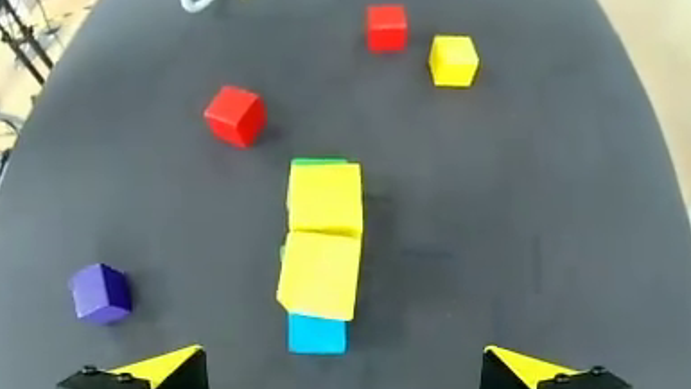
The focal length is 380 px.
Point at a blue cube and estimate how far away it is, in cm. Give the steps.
Location: (313, 336)
Endpoints: (288, 334), (345, 334)
Span in pixels = 345 - 288 = 57 px
Real span ≈ 3.1 cm
Depth = focal length * real span / span in pixels = 380 * 3.1 / 57 = 20.7 cm
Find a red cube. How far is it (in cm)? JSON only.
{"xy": [384, 18], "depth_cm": 28.9}
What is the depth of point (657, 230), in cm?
25.0
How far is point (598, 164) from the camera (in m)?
0.272
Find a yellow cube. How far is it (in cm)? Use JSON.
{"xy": [451, 52], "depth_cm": 27.3}
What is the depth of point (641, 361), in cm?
21.0
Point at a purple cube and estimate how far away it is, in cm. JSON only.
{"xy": [101, 291], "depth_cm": 19.6}
